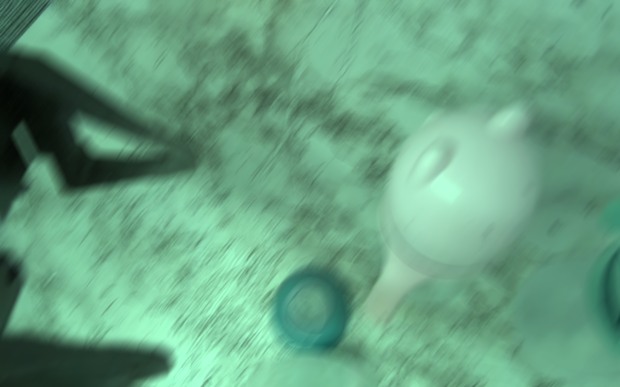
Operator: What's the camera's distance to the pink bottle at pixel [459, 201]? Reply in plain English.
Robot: Around 14.6 centimeters.
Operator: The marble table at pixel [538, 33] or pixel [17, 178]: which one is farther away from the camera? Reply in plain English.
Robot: That would be the marble table at pixel [538, 33].
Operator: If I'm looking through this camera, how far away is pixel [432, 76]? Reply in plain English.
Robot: It's 38.5 centimeters away.
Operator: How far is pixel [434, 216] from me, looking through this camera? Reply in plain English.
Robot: About 15.3 centimeters.
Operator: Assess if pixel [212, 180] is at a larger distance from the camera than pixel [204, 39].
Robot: No.
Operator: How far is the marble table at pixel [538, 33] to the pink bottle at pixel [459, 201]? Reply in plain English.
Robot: About 33.1 centimeters apart.
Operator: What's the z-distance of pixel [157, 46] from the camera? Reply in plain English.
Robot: 46.3 centimeters or so.
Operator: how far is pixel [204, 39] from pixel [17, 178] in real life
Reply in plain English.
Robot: Straight line: 33.0 centimeters.
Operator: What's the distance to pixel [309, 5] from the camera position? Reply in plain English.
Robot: I'd say 44.8 centimeters.
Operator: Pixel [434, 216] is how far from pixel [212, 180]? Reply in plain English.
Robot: Looks like 27.7 centimeters.
